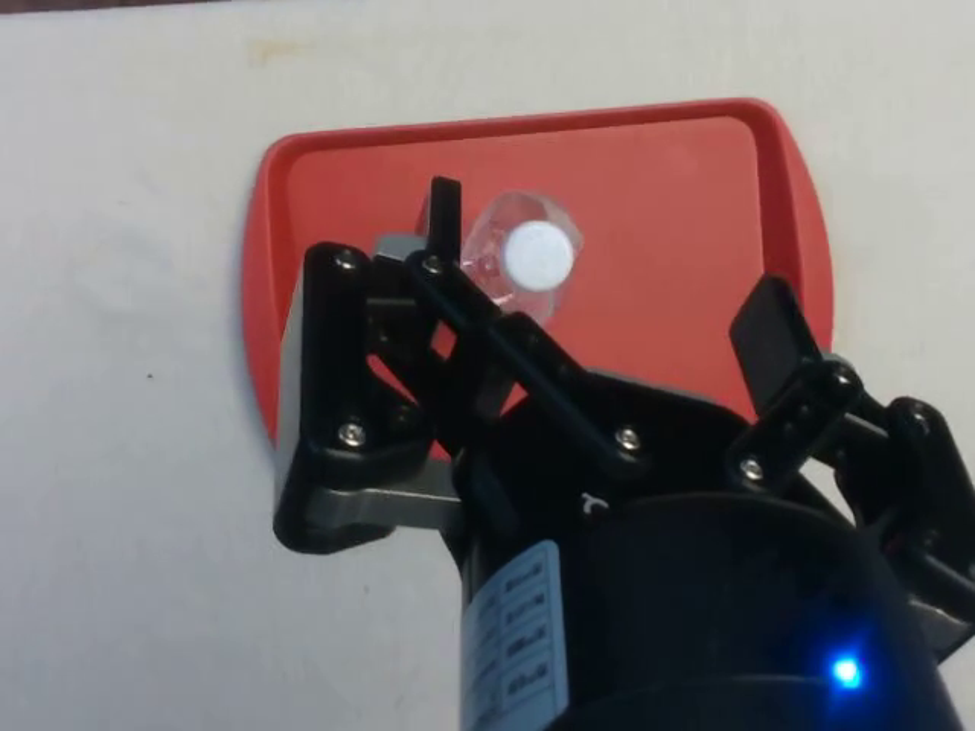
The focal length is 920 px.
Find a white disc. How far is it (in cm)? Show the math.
Pixel: (540, 256)
Edges: (501, 256), (573, 256)
Span in the image = 573 - 501 = 72 px
Actual span ≈ 3.2 cm
Distance = focal length * actual span / span in the image = 920 * 3.2 / 72 = 40.9 cm
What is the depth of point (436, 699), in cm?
66.1
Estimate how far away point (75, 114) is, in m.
0.60
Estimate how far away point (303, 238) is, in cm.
62.3
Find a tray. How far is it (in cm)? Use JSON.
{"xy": [687, 198], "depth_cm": 64.2}
